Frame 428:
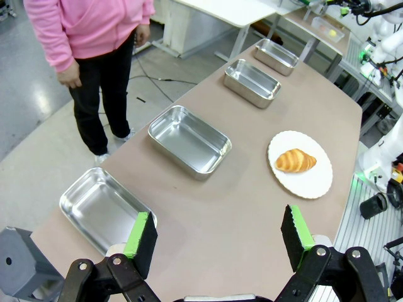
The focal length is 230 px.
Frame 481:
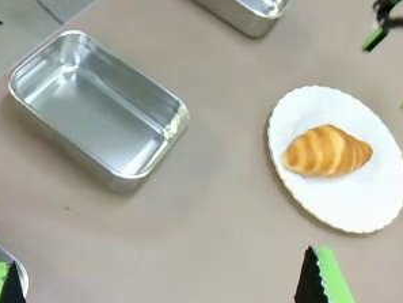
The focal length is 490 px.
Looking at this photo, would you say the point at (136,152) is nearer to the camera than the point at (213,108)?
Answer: yep
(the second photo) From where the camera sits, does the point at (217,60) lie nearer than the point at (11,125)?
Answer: nope
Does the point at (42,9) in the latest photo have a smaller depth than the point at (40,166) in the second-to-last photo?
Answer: nope
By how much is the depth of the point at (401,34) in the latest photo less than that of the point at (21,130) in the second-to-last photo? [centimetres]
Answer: 52.3
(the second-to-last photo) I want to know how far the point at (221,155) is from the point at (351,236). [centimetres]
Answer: 62.4
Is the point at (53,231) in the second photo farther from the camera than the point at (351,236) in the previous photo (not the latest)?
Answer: nope
